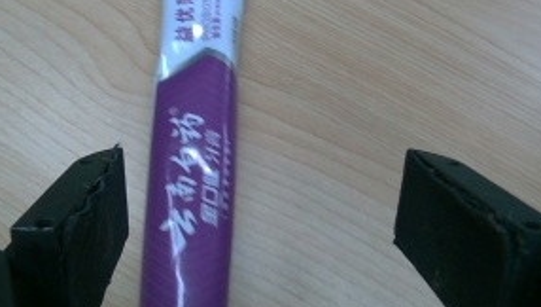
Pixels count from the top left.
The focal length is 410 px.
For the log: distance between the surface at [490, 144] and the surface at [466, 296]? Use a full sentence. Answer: The 3D distance between the surface at [490, 144] and the surface at [466, 296] comes to 13.5 cm.
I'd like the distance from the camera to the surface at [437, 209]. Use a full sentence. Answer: The distance between the lens and the surface at [437, 209] is 8.6 cm.
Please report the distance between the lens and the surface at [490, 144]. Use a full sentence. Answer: The picture puts the surface at [490, 144] at a depth of 19.6 cm.
